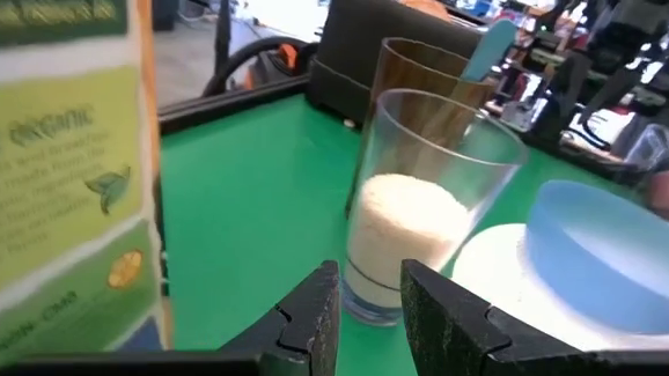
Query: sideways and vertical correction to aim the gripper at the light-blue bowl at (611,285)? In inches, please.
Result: 8.1 right, 3.8 down
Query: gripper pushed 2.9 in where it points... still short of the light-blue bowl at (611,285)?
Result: Yes.
